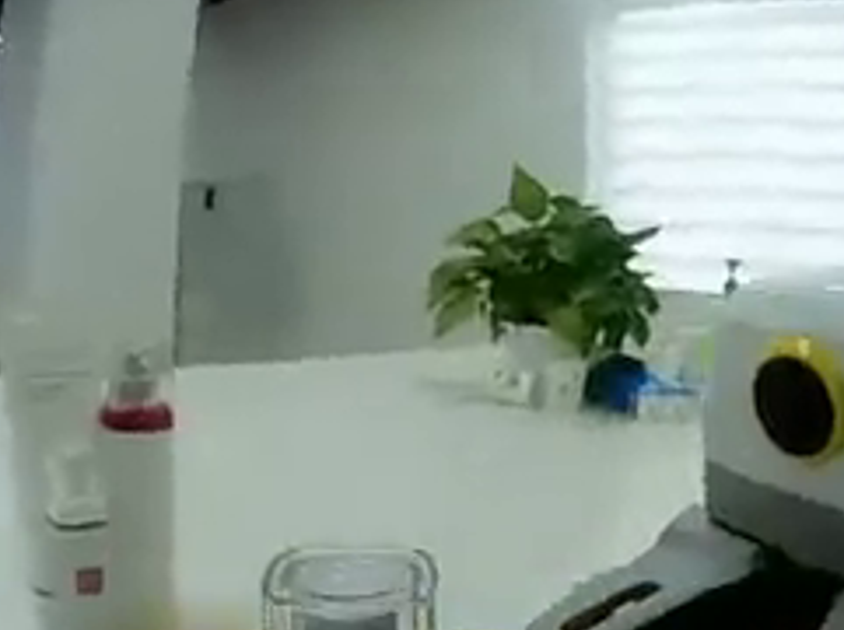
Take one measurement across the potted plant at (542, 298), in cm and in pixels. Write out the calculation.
Real size ≈ 28.7 cm
Edges: (512, 365), (586, 203)
Size in the image = √((586 − 512)² + (365 − 203)²) = 178 px
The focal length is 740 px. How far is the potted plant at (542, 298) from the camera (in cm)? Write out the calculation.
Distance from the camera = focal length × real size ÷ size in the image = 740 × 28.7 ÷ 178 = 119.3 cm
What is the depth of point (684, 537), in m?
0.18
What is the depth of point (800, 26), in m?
1.98
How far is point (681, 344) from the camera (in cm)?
125.2
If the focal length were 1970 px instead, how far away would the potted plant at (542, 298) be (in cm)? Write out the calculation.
Distance from the camera = focal length × real size ÷ size in the image = 1970 × 28.7 ÷ 178 = 317.6 cm
